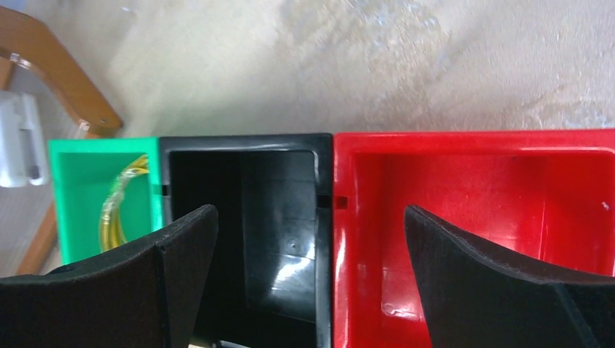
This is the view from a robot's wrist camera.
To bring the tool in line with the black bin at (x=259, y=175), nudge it left.
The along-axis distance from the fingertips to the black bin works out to 3.5 in.
